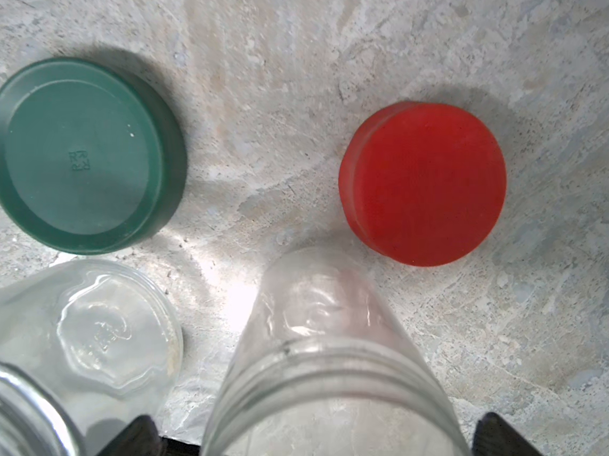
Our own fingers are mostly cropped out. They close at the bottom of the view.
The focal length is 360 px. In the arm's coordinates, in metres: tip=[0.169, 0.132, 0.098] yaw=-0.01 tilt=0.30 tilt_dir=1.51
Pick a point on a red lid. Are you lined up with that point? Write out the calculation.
Red lid: at (424, 182)
Where the gripper would land: (307, 300)
Gap right in the image ≈ 0.048 m
Gap up in the image ≈ 0.058 m
Image right, in the arm's axes = (cos(yaw), sin(yaw)) = (cos(-0.01), sin(-0.01)) = (1.000, -0.010)
Image up, in the arm's axes = (-sin(yaw), cos(yaw)) = (0.010, 1.000)
Move = gap right × image right + gap up × image up = 0.048 × (1.000, -0.010) + 0.058 × (0.010, 1.000) = (0.049, 0.058) m
Target = tip + move = (0.169, 0.132) + (0.049, 0.058) = (0.218, 0.190) m
Length of the move = √(0.049² + 0.058²) = 0.076 m
Lined up (within 0.02 m)? 0.076 ≥ 0.02, so no
